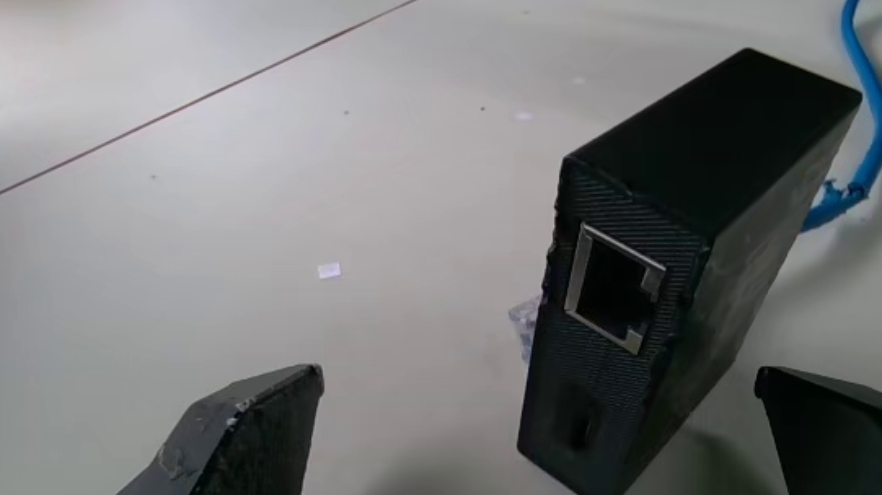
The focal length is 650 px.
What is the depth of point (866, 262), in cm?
14.8
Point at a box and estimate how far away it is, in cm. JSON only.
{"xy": [693, 253], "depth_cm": 7.1}
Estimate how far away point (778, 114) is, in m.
0.089
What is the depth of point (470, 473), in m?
0.111
